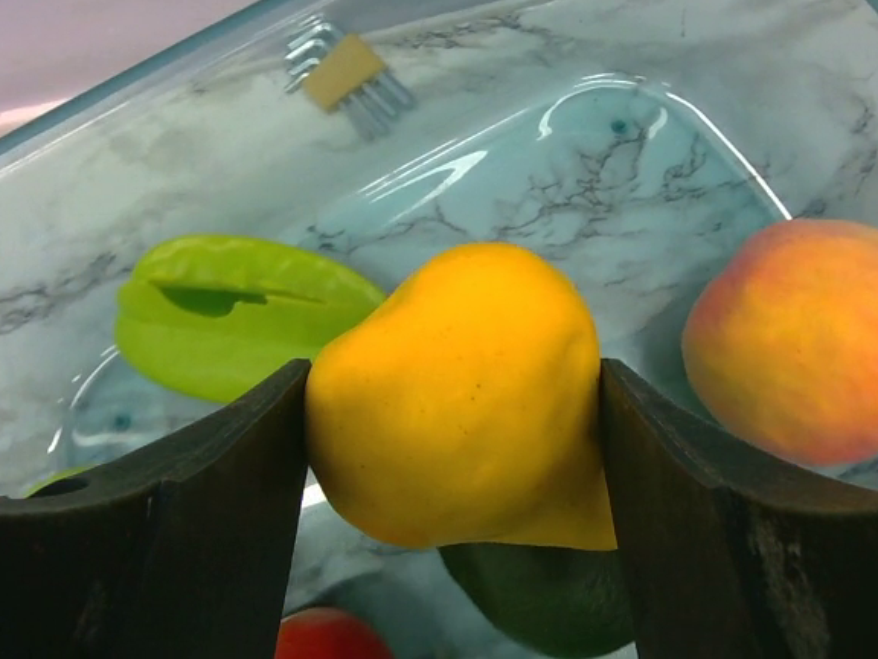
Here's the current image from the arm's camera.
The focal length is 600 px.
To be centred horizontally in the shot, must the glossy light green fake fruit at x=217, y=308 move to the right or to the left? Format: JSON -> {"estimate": "right"}
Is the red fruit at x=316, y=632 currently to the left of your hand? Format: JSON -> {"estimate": true}
